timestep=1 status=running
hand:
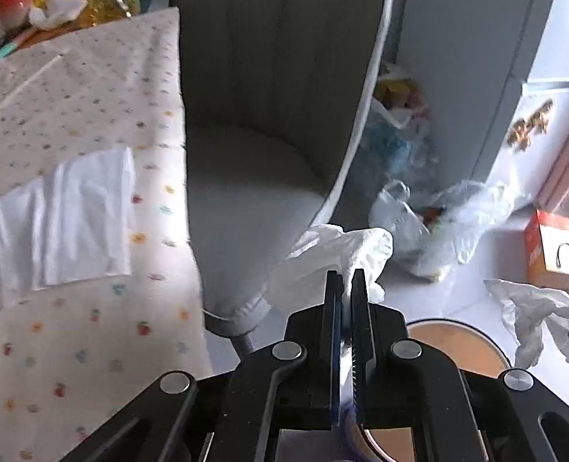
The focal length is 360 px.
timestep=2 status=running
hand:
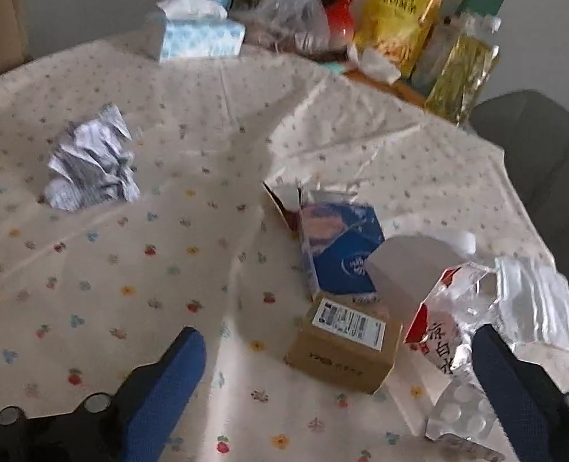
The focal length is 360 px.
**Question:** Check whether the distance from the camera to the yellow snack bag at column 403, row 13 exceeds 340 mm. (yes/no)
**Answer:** Yes.

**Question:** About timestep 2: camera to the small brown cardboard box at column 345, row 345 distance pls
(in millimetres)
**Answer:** 149 mm.

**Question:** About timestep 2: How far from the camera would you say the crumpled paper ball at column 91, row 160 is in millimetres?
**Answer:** 180 mm.

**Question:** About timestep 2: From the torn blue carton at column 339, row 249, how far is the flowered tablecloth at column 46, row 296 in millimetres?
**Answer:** 168 mm.

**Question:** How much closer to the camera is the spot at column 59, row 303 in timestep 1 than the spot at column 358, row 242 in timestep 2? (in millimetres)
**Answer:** 50 mm.

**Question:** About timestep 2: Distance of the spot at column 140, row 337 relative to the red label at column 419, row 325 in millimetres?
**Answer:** 141 mm.

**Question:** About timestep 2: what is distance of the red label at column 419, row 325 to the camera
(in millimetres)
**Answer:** 173 mm.

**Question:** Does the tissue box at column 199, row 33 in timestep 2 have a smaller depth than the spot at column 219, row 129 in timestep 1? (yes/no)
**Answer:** Yes.

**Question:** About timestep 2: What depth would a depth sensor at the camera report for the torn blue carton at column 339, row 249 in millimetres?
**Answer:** 208 mm.

